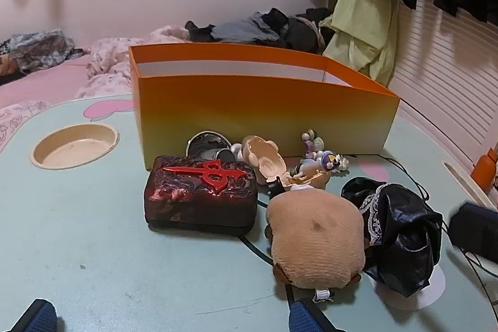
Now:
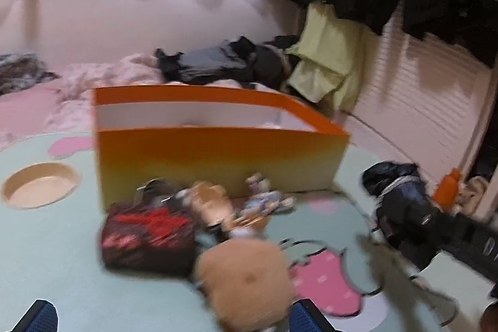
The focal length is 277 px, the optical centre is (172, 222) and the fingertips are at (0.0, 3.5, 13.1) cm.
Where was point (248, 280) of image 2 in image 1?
[319, 235]
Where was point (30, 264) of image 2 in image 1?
[64, 227]
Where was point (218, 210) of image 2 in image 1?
[272, 167]
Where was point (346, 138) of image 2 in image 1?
[397, 100]
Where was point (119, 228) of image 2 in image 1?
[168, 180]
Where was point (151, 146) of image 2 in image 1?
[200, 94]
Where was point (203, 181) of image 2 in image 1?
[255, 135]
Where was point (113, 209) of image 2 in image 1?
[159, 162]
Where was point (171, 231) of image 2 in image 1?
[227, 183]
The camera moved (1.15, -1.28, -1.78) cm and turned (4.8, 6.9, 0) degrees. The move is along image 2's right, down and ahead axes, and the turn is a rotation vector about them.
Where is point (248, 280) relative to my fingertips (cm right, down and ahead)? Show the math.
In image 1: (319, 235)
Lens distortion: too large to triangulate
Depth by eye ~ 13.2 cm
Right of the camera ~ 3.8 cm
Down from the camera ~ 2.8 cm
Offset = (right, down, depth) - fingertips = (3.8, 2.8, 13.2) - (0.0, 3.5, 13.1) = (3.8, -0.7, 0.1) cm
Between the fingers? maybe
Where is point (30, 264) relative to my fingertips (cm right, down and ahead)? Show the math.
In image 1: (64, 227)
Lens distortion: too large to triangulate
Depth by eye ~ 16.4 cm
Right of the camera ~ -9.4 cm
Down from the camera ~ 2.8 cm
Offset = (right, down, depth) - fingertips = (-9.4, 2.8, 16.4) - (0.0, 3.5, 13.1) = (-9.4, -0.7, 3.3) cm
Between the fingers? no
